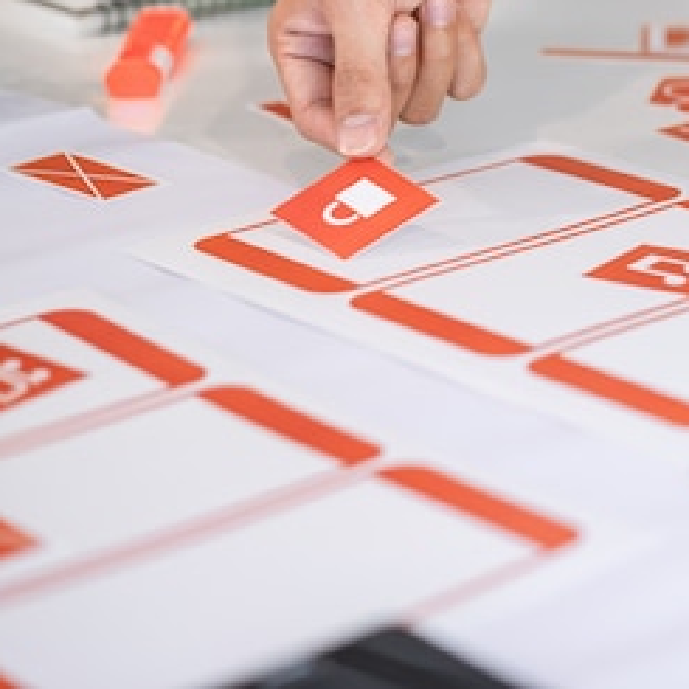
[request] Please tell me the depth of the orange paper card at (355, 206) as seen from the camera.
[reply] 134 cm
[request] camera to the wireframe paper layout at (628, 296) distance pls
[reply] 126 cm
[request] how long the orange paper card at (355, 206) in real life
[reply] 6 cm
